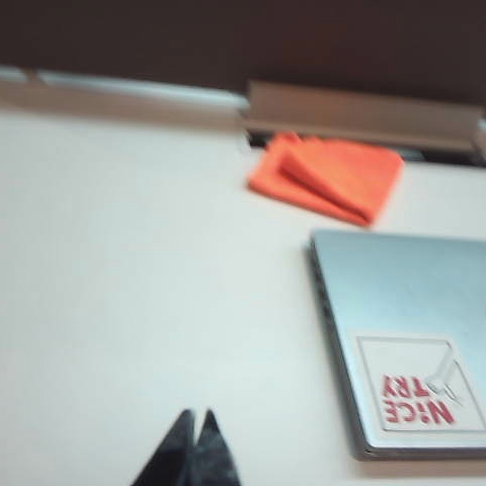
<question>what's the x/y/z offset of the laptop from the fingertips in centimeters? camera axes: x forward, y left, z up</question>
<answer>[29.4, -17.7, -3.1]</answer>
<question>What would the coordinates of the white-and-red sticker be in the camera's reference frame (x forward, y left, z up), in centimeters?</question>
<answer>[33.7, -13.1, -10.6]</answer>
